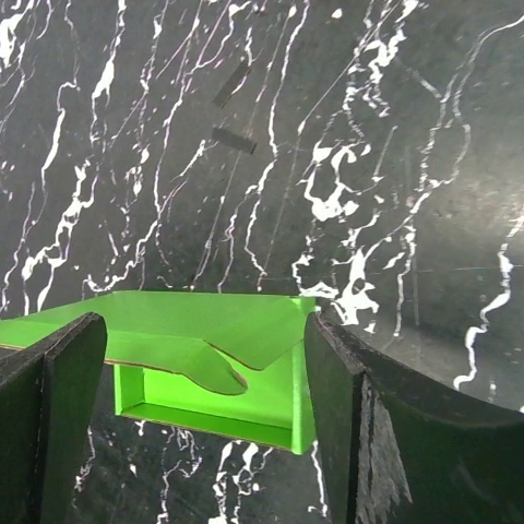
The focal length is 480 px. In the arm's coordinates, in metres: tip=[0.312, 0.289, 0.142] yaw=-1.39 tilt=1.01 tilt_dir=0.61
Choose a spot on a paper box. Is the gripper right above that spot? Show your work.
Paper box: pixel (204, 348)
Going straight down, the gripper lands at: (336, 300)
Offset right in the image ≈ -0.019 m
Offset up in the image ≈ -0.014 m
Image right, in the arm's axes = (cos(yaw), sin(yaw)) = (cos(-1.39), sin(-1.39)) = (0.180, -0.984)
Image up, in the arm's axes = (-sin(yaw), cos(yaw)) = (0.984, 0.180)
Move = offset right × image right + offset up × image up = -0.019 × (0.180, -0.984) + (-0.014) × (0.984, 0.180) = (-0.017, 0.016) m
New position = tip + move = (0.312, 0.289) + (-0.017, 0.016) = (0.295, 0.305) m
Distance to move = √((-0.017)² + 0.016²) = 0.023 m
Lined up (within 0.02 m)? 0.023 ≥ 0.02, so no
